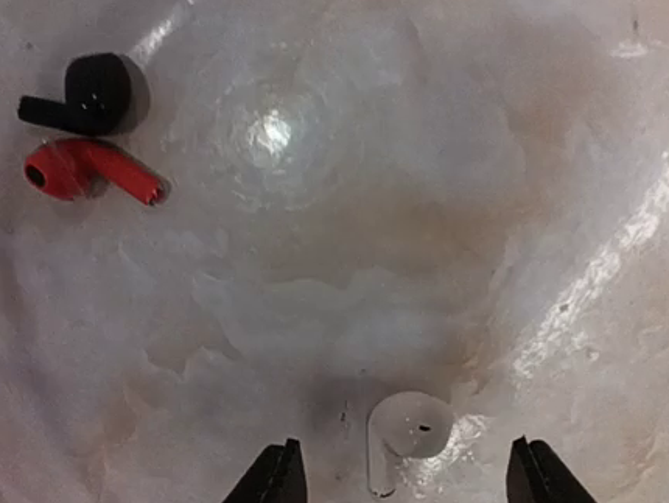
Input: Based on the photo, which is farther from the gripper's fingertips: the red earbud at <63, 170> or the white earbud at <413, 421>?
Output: The red earbud.
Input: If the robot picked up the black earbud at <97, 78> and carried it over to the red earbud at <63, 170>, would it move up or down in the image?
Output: Down.
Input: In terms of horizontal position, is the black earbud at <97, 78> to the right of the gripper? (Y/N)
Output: N.
